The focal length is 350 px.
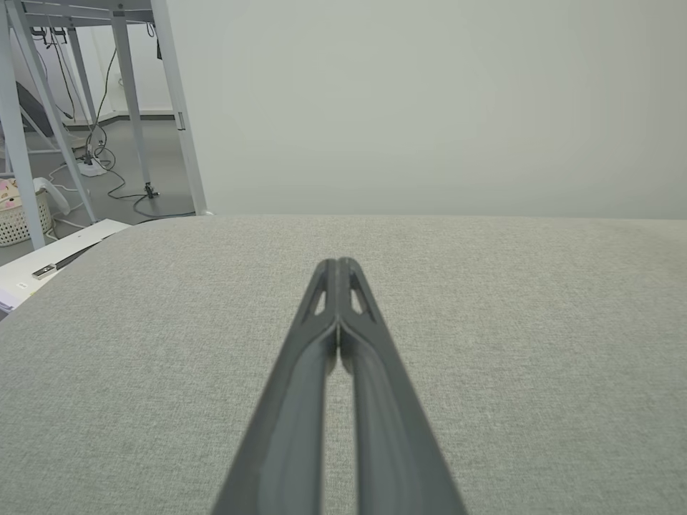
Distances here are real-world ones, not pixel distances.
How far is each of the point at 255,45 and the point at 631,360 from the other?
0.608 m

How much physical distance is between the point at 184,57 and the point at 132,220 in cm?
77.4

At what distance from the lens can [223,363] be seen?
24.1 cm

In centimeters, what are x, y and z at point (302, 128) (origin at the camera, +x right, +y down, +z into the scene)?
(-7.3, -22.8, 60.2)

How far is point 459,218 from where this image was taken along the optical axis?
448mm

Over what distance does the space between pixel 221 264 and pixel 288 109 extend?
35.9 cm

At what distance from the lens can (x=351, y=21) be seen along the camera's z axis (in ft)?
1.672

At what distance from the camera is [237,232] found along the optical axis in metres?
0.408

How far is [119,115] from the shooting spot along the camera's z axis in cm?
223.2

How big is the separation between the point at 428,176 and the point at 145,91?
230.4cm

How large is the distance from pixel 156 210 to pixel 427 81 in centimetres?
103.9

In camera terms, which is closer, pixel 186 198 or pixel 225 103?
pixel 225 103

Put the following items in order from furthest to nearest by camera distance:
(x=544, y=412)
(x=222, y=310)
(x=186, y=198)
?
(x=186, y=198), (x=222, y=310), (x=544, y=412)

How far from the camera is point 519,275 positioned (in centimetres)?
32.9

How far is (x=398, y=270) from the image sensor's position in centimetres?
33.4

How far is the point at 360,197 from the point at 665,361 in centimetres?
49.9

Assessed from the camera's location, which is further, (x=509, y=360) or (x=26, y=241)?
(x=26, y=241)

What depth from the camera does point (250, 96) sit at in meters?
0.578

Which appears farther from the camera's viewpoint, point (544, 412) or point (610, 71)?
point (610, 71)

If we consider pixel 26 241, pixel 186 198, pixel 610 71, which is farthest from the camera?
pixel 186 198

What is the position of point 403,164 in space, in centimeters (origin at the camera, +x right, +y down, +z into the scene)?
(10.8, -16.7, 62.7)

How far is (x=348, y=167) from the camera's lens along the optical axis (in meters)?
0.635

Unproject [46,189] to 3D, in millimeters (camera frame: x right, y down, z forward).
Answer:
(-958, -220, 1038)
